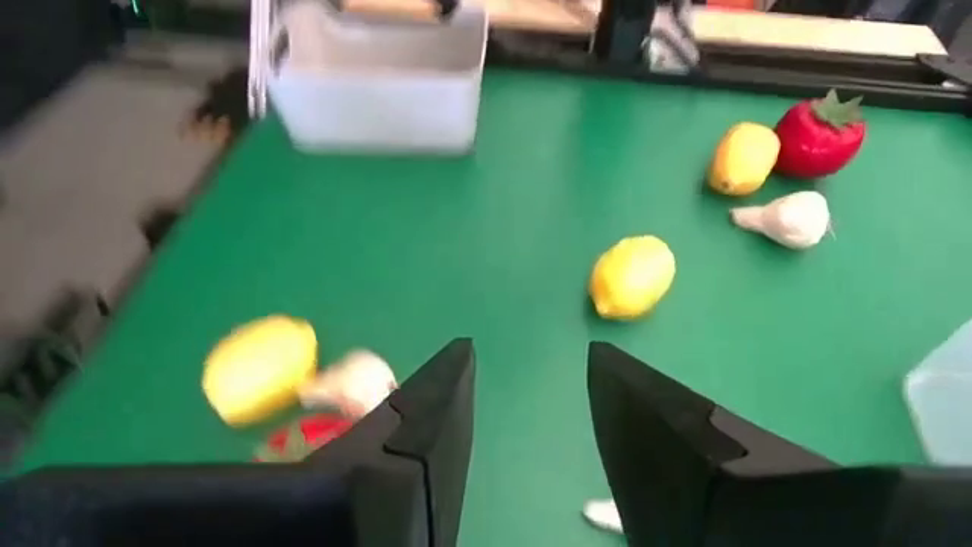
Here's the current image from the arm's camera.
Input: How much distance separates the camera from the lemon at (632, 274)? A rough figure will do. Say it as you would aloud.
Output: thirty-three centimetres
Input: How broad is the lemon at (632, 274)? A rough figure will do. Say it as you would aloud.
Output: seven centimetres
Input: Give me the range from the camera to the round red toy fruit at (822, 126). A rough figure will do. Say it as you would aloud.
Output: forty-one centimetres
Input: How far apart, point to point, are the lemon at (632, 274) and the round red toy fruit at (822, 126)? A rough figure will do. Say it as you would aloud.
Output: twenty-three centimetres
